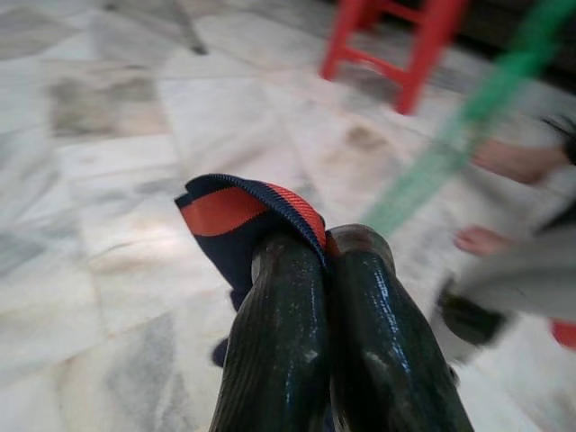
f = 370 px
**Which one's further back, the spot at pixel 184,407 or the spot at pixel 136,251?**
The spot at pixel 136,251

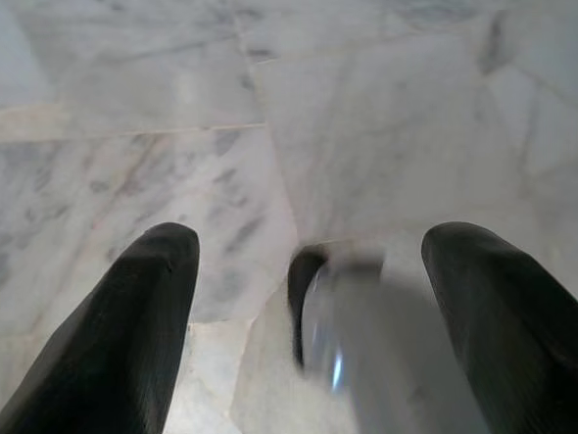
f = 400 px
**Which one's further back, the spot at pixel 192,247 or the spot at pixel 403,202?**
The spot at pixel 403,202

